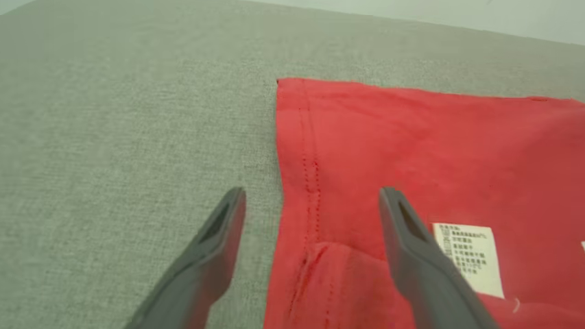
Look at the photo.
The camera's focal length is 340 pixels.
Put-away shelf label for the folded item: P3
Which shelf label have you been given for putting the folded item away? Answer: The shelf label is P3.
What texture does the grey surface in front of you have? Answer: Fine, speckled texture
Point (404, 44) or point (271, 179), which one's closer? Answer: Point (271, 179).
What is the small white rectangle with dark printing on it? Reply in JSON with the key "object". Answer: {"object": "care label"}
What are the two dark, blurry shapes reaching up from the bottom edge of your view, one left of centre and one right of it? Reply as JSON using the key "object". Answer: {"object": "gripper fingers"}
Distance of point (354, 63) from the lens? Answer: 26.4 cm.
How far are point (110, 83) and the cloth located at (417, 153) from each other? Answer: 19.9 cm.
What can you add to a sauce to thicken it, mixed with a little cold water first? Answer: Cornstarch
